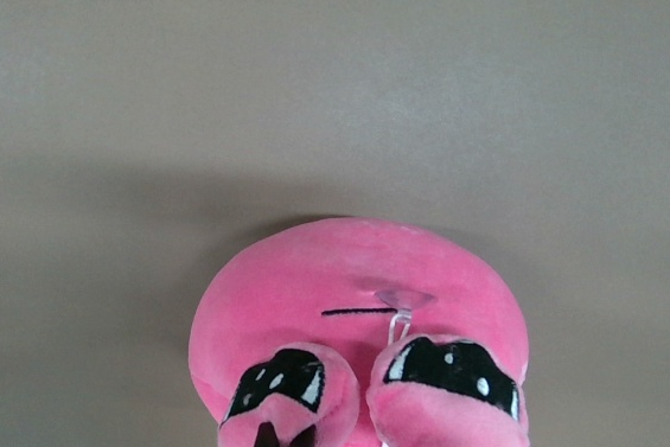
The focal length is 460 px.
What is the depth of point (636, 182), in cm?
29.9
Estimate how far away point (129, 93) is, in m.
0.292
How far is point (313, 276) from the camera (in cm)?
21.4
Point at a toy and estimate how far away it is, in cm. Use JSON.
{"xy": [365, 330], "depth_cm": 20.1}
